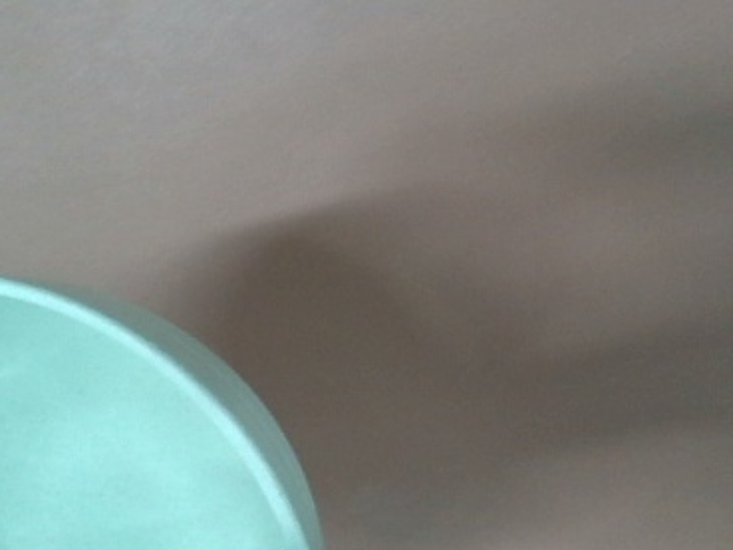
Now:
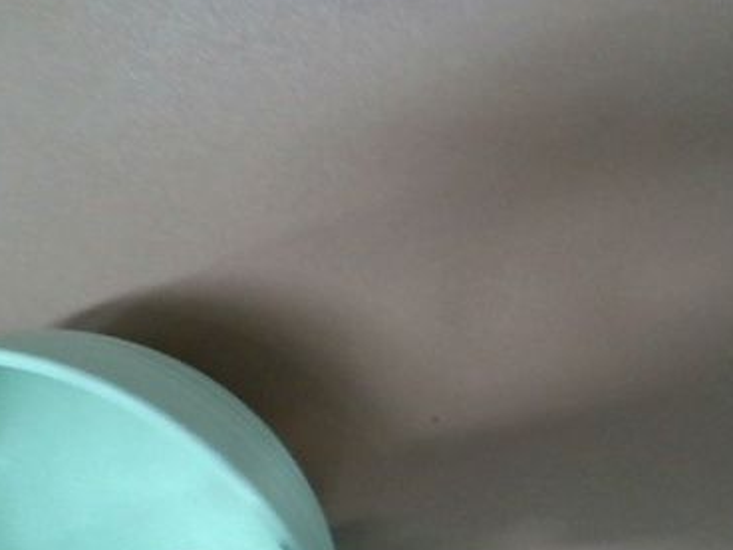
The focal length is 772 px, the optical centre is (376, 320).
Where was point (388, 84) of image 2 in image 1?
[109, 237]
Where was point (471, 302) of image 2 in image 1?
hidden
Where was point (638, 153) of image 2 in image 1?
[261, 295]
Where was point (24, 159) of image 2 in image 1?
out of view
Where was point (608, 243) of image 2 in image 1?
[246, 346]
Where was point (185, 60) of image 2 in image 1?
out of view
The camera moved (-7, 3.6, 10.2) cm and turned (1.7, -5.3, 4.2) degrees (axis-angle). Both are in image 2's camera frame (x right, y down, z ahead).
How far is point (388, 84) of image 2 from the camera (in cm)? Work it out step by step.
In image 1: (109, 237)
Lens distortion: small
Corrected for the turn = (109, 237) rotated by (-1.7, 5.3, -4.2) degrees = (183, 279)
Shift in x = 183 − 388 = -205 px
Pixels from centre = 183 − 376 = -193 px
Depth = (focal length × move right − pixels from centre × move ahead) / shift = (772 × (-7) − (-193) × 10.2) / (-205) = (-5404 − (-1968.6)) / (-205) = -3435.4 / (-205) = 16.8 cm
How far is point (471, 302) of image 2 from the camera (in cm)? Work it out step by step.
In image 1: hidden, so can't triangulate
Estimated depth ≈ 17.8 cm
